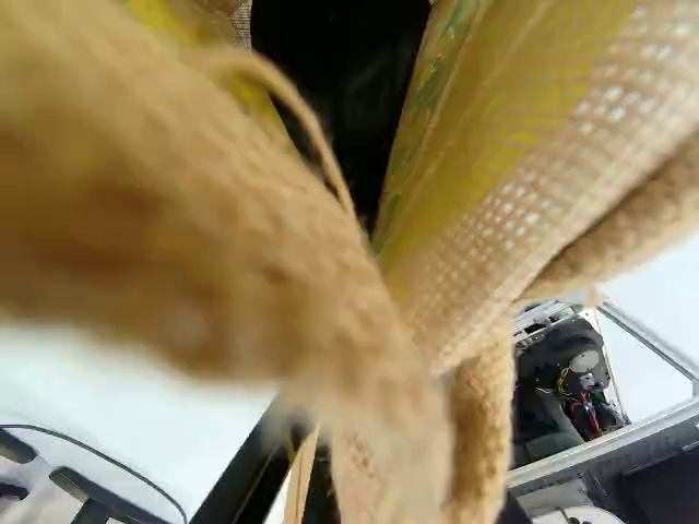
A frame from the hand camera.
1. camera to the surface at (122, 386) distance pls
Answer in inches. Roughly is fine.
26
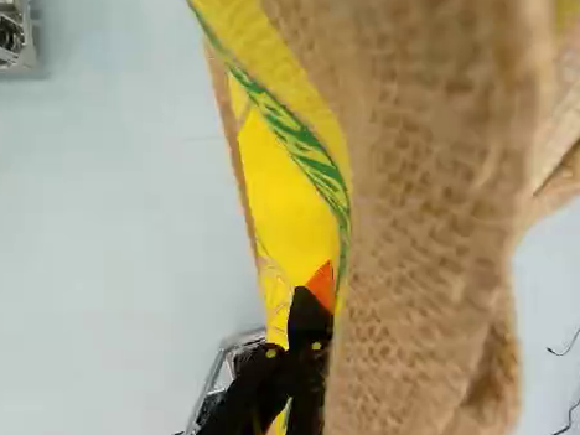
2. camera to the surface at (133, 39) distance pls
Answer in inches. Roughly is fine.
35
